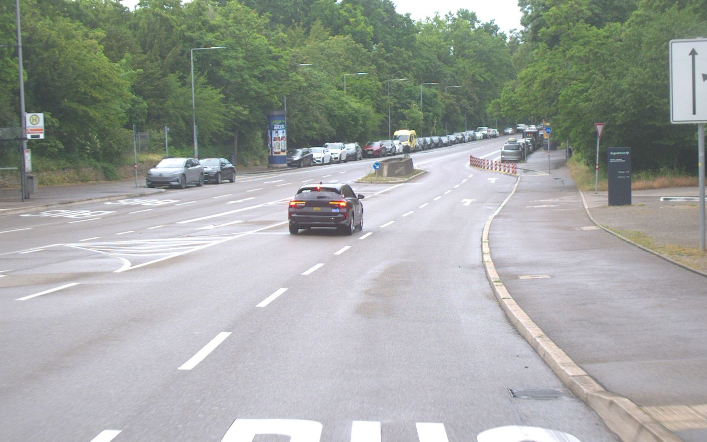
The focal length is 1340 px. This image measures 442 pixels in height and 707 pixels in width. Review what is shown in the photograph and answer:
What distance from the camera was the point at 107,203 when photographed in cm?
5430

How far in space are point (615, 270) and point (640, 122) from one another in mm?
45412

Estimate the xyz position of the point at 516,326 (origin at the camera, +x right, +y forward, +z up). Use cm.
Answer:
(198, 1636, -127)

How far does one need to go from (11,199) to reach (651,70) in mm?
30722

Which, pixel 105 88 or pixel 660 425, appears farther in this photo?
pixel 105 88

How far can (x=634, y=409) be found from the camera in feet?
29.4

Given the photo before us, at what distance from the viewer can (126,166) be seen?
250 ft

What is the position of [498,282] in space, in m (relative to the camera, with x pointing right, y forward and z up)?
(2.52, 23.36, -1.06)

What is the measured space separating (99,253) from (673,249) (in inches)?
482

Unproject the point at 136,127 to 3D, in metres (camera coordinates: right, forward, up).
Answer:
(-12.64, 78.10, 5.39)

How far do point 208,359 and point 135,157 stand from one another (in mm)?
66250

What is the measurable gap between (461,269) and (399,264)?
60.0 inches

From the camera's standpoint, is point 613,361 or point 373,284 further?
point 373,284

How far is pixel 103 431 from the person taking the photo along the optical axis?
28.4ft

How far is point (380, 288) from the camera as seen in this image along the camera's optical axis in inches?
864

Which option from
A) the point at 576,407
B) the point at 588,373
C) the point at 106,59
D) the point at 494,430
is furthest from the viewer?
the point at 106,59

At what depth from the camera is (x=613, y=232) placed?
1428 inches

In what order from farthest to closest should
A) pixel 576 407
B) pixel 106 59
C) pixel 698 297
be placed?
pixel 106 59 > pixel 698 297 > pixel 576 407

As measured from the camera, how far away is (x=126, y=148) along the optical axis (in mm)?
76318

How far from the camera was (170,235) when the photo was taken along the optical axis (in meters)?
35.7

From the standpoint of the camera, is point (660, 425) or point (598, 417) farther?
point (598, 417)

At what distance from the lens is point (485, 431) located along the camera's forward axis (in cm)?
914

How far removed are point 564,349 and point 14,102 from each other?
53.2 meters
